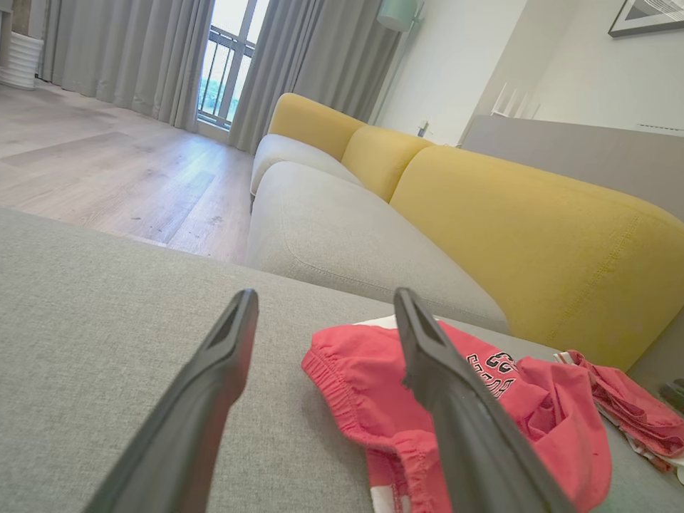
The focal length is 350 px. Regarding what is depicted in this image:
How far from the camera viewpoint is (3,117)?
1661 millimetres

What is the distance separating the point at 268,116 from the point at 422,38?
152.9cm

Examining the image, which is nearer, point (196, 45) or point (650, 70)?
point (650, 70)

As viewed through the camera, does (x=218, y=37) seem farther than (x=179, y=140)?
Yes

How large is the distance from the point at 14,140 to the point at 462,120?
2195 millimetres

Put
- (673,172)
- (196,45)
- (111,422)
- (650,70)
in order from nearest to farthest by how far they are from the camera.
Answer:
(111,422), (673,172), (650,70), (196,45)

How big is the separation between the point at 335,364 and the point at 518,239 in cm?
83.0

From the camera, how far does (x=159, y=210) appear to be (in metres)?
1.396

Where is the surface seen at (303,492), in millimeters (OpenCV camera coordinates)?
(-21, 131, 184)

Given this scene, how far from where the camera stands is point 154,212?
4.482 ft

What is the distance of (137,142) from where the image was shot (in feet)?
7.380

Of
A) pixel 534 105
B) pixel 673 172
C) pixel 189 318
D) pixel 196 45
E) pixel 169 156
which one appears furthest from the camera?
pixel 196 45

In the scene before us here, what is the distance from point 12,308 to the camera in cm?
21.7

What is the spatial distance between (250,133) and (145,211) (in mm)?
2379

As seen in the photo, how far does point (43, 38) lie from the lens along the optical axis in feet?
9.032

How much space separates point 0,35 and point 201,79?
1.598 meters

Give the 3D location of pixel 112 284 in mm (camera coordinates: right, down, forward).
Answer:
(-194, 24, 282)

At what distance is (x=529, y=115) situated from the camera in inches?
73.18

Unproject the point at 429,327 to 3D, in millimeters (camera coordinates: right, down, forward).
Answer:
(23, 18, 90)

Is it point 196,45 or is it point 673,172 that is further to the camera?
point 196,45

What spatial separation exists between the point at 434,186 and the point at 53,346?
1.357m

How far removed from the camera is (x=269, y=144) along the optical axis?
2.071 metres

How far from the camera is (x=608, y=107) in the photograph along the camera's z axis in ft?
4.724
